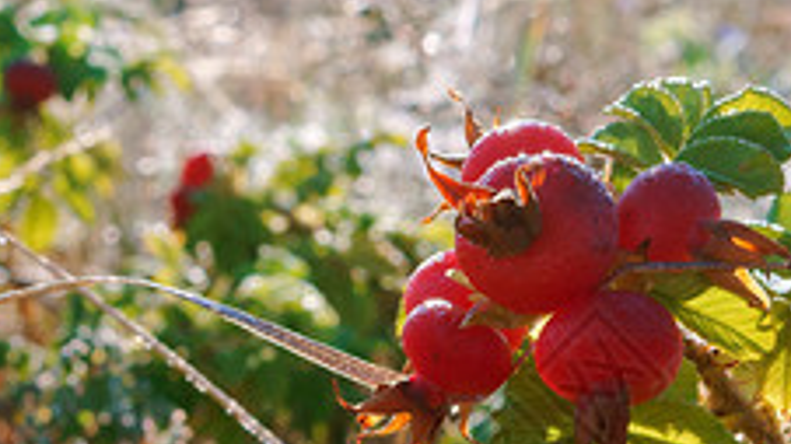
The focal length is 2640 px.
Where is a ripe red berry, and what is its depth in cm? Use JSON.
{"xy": [537, 232], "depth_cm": 39.8}
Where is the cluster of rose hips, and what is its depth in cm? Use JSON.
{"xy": [547, 284], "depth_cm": 40.2}
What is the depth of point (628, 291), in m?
0.408
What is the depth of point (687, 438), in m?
0.426
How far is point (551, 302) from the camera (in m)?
0.405
